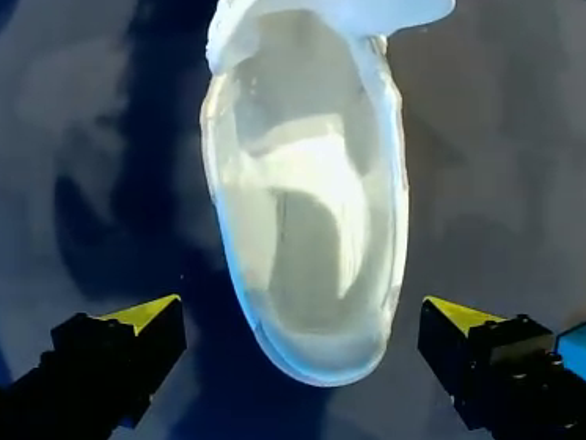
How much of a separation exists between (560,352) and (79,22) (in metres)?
0.561

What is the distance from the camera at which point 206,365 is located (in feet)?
0.765

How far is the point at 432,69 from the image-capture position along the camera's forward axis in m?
0.225

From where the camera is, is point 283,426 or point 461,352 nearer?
point 461,352

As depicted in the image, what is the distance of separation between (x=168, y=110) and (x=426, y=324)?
0.216 m

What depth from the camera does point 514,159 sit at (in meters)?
0.229

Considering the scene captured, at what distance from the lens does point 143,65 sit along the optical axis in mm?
221

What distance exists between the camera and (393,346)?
0.770ft

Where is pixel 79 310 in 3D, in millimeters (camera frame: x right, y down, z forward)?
(-178, 81, 229)

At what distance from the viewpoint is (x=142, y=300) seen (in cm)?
23.0

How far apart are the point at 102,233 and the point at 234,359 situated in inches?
5.46

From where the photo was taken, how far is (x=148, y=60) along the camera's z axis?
0.221m

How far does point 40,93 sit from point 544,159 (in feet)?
1.514

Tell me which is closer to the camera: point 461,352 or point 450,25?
point 461,352

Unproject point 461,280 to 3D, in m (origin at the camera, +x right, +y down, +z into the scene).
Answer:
(0.130, 0.050, 0.233)

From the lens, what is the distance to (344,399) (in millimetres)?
236
